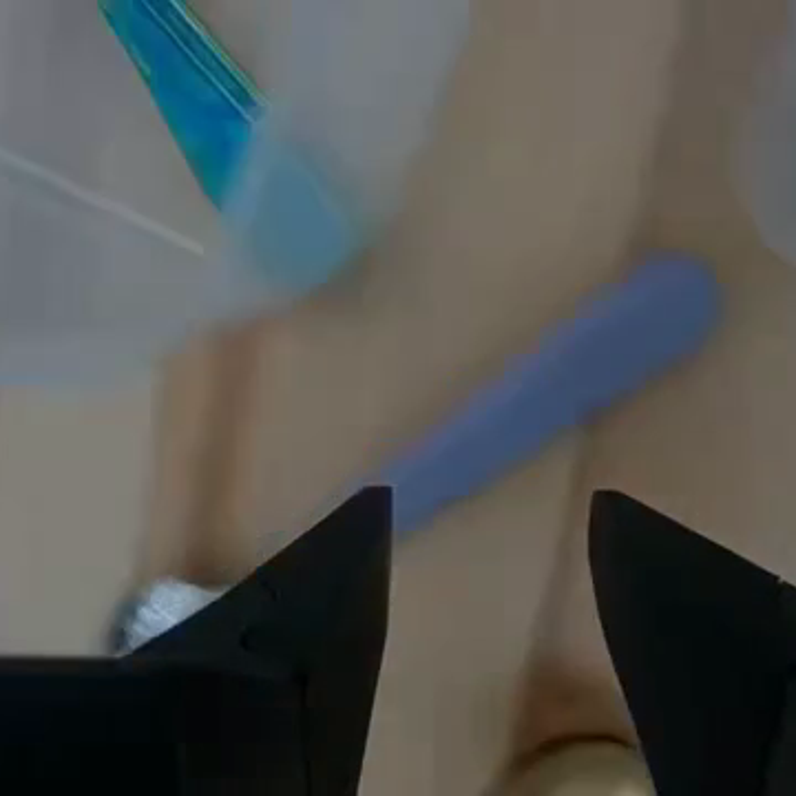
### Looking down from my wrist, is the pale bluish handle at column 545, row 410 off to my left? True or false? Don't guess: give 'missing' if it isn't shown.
false

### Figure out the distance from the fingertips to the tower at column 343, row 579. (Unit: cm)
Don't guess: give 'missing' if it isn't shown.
missing

